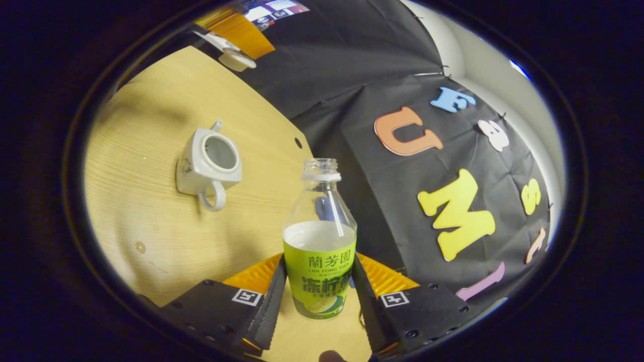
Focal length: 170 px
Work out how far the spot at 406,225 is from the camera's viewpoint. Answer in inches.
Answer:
Approx. 21.0 inches
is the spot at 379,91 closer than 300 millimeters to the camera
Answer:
Nope
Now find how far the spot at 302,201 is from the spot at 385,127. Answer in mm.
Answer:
Approx. 764 millimeters
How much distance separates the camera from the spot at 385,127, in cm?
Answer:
Approx. 71.8 centimeters
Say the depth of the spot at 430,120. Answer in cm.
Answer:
Approx. 66.5 centimeters
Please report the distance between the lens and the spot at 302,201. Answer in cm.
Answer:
Approx. 11.6 centimeters
